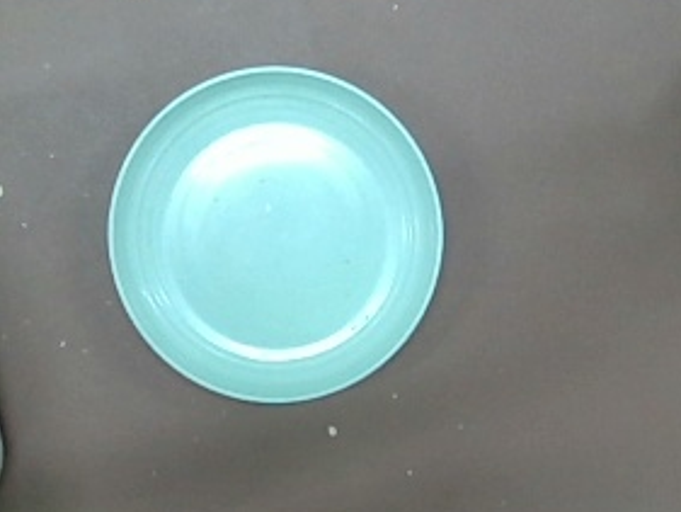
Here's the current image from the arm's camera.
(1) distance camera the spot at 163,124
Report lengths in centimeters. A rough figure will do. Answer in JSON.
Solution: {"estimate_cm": 56}
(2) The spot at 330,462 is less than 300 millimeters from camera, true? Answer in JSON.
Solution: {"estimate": false}
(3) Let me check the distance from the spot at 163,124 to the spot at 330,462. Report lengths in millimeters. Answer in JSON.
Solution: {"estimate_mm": 234}
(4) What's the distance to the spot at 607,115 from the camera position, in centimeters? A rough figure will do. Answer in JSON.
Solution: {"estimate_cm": 60}
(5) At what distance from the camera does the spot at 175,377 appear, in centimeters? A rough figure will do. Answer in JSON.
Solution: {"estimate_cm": 59}
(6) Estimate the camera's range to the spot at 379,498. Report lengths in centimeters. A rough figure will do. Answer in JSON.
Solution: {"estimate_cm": 60}
